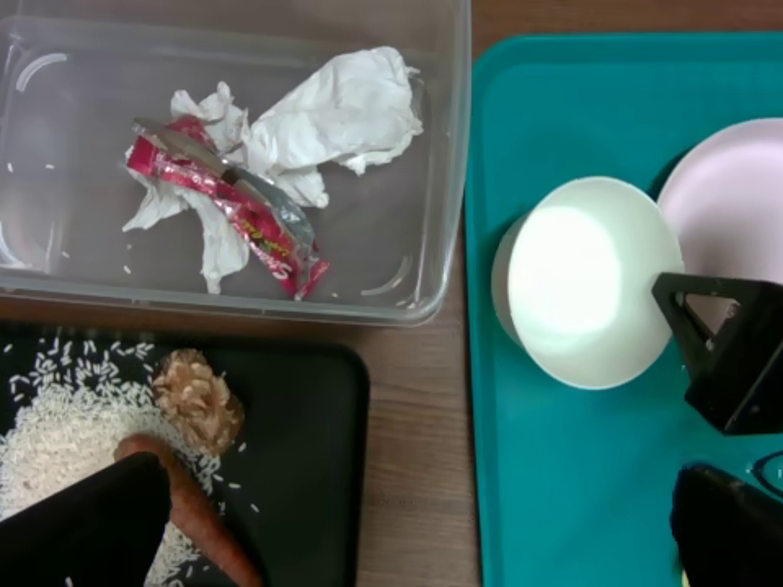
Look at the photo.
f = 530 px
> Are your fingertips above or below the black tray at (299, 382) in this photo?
In the photo, the fingertips are below the black tray at (299, 382).
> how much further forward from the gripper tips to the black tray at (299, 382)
Around 214 millimeters forward.
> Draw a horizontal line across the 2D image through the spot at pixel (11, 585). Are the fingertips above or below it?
In the 2D image, the fingertips are above the spot at pixel (11, 585).
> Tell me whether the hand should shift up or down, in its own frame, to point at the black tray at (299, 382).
The gripper should go down.
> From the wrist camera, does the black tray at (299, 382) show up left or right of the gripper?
My answer: left.
